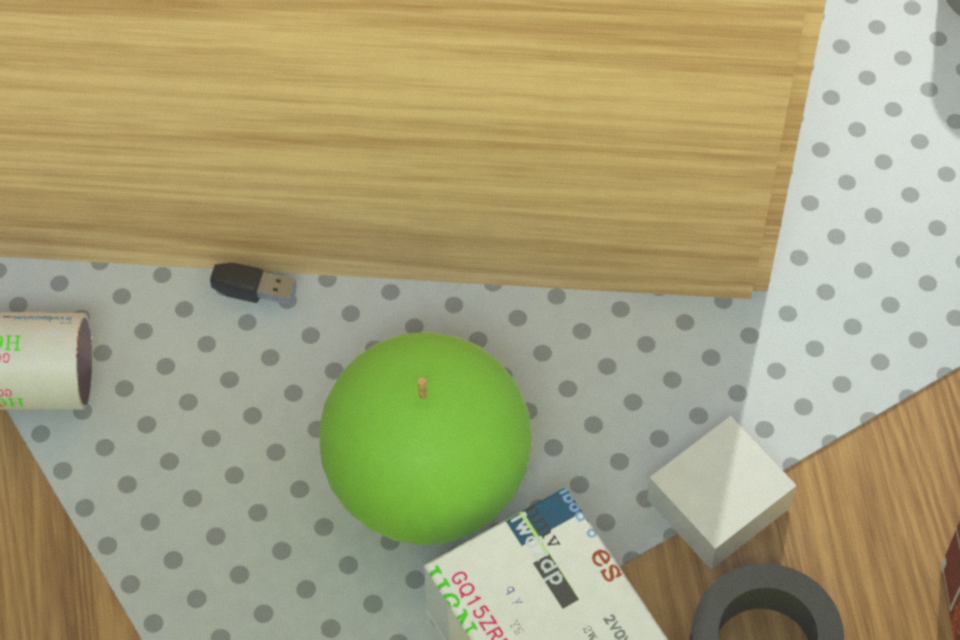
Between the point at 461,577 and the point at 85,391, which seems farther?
the point at 85,391

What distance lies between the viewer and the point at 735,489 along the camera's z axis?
83.1cm

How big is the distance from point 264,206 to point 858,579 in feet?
0.770

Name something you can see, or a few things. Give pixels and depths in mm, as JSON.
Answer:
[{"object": "plug", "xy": [251, 283], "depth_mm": 877}]

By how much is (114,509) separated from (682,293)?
211 millimetres

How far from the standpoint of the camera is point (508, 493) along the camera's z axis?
2.666ft

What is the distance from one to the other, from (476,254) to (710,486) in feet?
0.380

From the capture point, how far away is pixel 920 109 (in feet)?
3.022

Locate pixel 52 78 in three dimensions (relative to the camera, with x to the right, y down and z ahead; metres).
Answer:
(-0.134, -0.076, 0.788)

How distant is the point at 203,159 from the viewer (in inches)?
32.49

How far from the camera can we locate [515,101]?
78.1 centimetres

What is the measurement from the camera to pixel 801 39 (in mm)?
747

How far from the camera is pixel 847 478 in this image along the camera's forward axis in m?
0.854

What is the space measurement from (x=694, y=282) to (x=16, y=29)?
0.254 metres

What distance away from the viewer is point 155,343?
0.878 metres

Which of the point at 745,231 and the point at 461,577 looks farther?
the point at 745,231

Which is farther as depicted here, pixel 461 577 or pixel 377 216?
pixel 377 216

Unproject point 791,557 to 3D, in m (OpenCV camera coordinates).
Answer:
(0.104, 0.079, 0.841)
